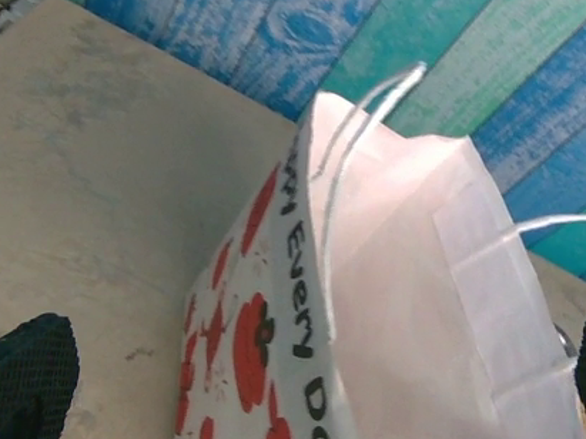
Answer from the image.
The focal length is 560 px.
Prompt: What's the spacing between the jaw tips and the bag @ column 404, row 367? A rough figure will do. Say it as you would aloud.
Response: thirty-one centimetres

